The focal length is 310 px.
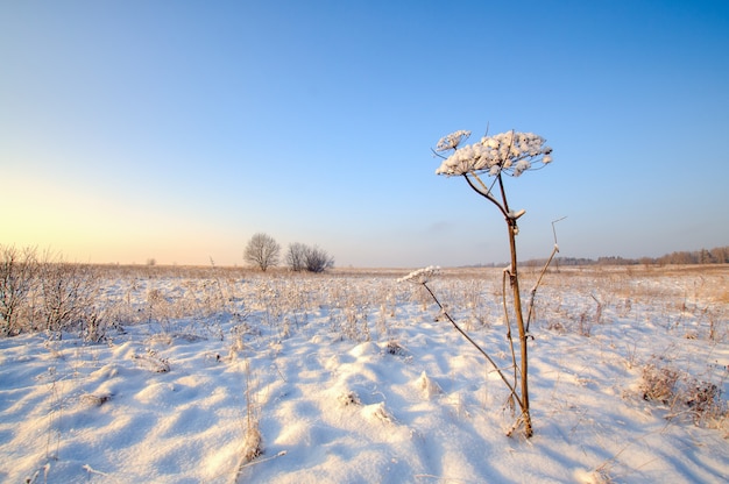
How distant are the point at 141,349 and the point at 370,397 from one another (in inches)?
128

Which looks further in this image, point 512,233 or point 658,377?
point 658,377

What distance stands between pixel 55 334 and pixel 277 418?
4091 millimetres

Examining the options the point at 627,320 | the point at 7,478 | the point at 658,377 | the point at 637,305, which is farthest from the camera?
the point at 637,305

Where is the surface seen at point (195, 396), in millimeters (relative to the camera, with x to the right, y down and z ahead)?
(-1615, 1471, 2982)

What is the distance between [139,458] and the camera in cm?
209

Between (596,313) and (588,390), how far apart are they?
4.63m

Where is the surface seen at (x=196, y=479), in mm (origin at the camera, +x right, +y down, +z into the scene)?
(-1034, 1463, 1922)

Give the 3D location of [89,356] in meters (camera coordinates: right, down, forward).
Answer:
(-3.36, 1.40, 3.82)

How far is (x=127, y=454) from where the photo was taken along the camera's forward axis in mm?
2125

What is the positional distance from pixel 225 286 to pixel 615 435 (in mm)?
10891

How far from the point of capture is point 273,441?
2.31 m

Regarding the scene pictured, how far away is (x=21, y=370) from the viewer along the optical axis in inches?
129

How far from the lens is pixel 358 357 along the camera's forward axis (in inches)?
164

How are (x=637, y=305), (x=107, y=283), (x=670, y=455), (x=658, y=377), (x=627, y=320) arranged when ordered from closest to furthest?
(x=670, y=455)
(x=658, y=377)
(x=627, y=320)
(x=637, y=305)
(x=107, y=283)

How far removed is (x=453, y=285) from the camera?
13.4 m

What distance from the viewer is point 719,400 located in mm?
2953

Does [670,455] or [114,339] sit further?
[114,339]

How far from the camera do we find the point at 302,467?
2.06 metres

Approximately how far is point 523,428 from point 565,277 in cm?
1929

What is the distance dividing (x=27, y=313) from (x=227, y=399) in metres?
4.59

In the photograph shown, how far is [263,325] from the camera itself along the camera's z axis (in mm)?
5883
